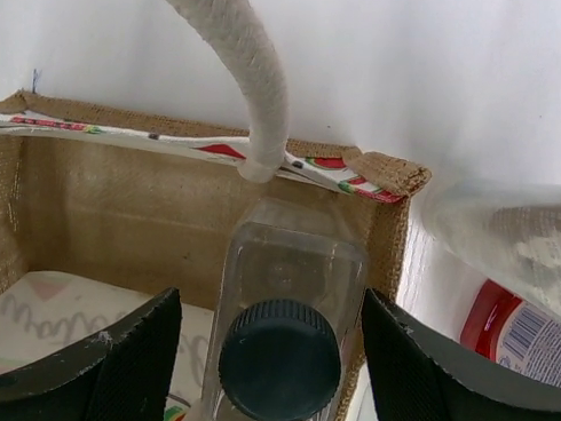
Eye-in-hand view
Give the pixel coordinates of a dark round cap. [281, 356]
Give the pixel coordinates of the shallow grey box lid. I don't see the shallow grey box lid anywhere in the frame.
